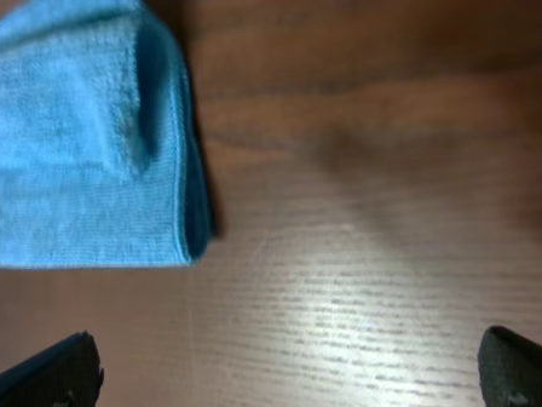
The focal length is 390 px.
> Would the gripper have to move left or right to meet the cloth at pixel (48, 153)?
left
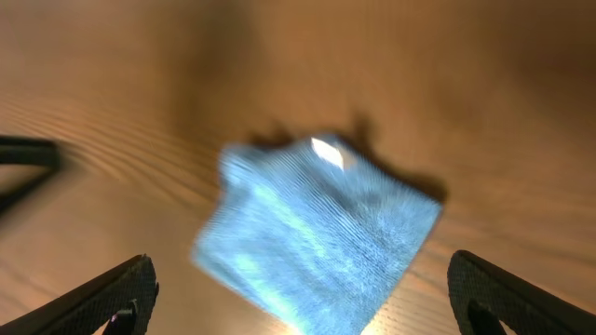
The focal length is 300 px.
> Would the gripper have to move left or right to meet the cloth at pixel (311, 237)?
right
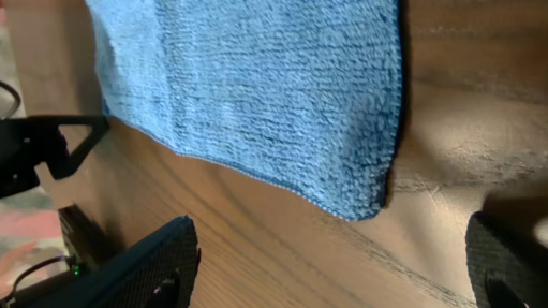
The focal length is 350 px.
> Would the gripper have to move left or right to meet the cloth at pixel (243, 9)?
left
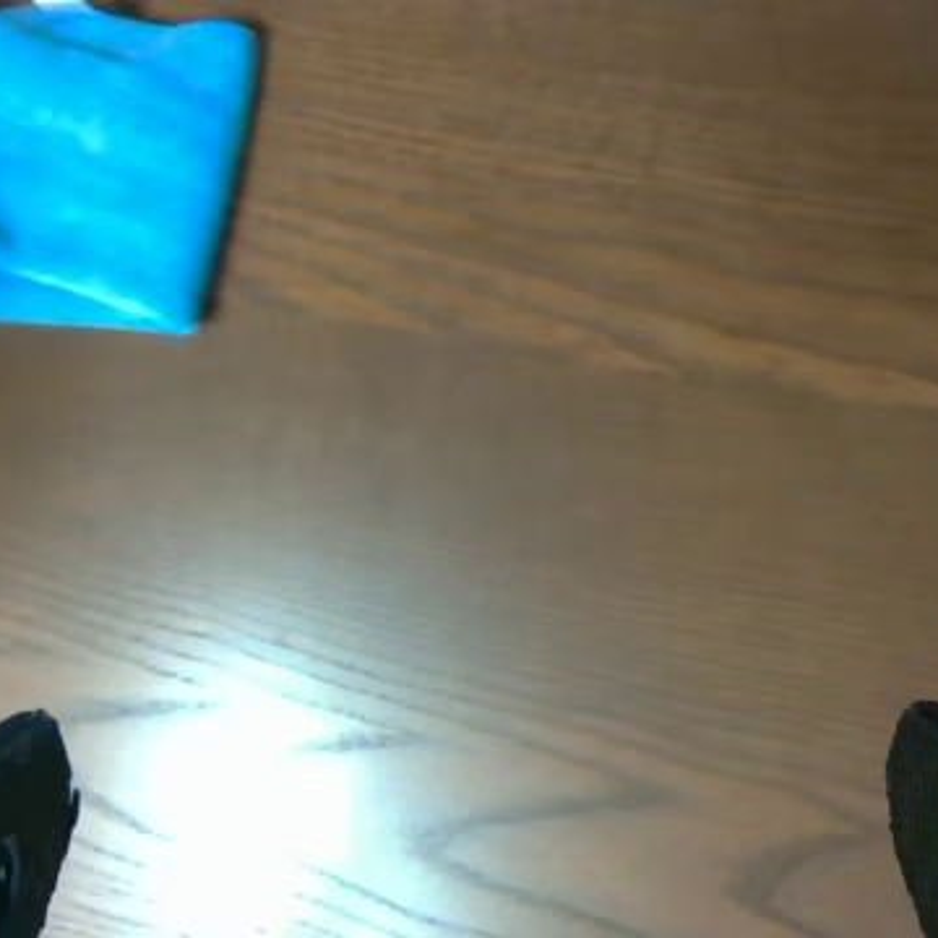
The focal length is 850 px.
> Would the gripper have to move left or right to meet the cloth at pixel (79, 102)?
left
